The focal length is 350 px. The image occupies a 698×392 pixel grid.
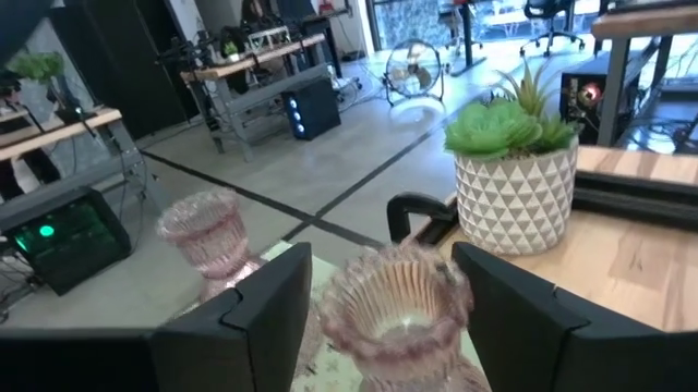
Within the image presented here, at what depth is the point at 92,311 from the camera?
195.5 cm

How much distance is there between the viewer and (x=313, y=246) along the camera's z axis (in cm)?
200.1

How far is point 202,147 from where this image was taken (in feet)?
13.637

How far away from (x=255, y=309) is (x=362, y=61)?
554.4cm

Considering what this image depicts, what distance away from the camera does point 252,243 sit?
216.8 cm

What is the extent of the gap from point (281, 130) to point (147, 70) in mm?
2221

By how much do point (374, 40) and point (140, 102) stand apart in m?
3.373

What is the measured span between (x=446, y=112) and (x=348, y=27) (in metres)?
2.474

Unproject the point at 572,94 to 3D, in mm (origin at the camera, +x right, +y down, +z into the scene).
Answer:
(1244, -593, 1971)

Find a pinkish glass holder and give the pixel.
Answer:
(207,234)

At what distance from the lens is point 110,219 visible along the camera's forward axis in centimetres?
230.5

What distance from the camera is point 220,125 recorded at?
3616 millimetres

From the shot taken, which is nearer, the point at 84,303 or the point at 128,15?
the point at 84,303

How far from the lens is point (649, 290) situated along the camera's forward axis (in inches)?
13.57

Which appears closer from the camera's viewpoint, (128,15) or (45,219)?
(45,219)

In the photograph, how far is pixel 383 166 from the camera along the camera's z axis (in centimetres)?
268.0

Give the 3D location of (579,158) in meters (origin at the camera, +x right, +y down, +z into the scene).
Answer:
(0.369, -0.066, 0.566)

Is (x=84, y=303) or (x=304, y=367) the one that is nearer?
(x=304, y=367)
